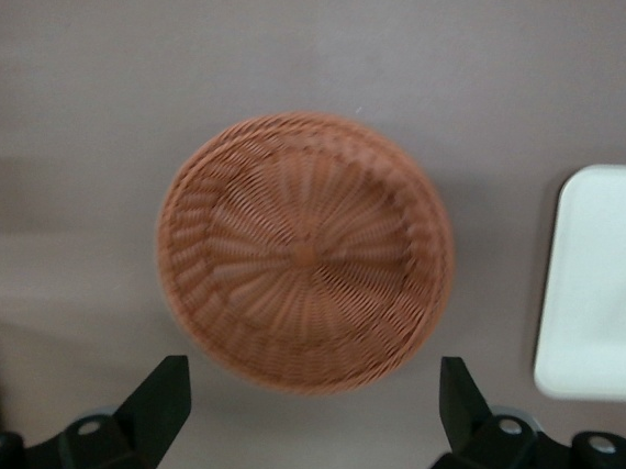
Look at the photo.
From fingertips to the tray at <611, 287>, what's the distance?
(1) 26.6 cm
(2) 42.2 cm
2

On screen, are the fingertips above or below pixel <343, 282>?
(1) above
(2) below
2

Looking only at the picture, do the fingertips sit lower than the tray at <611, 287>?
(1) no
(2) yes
2

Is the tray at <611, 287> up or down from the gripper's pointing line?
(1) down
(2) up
1

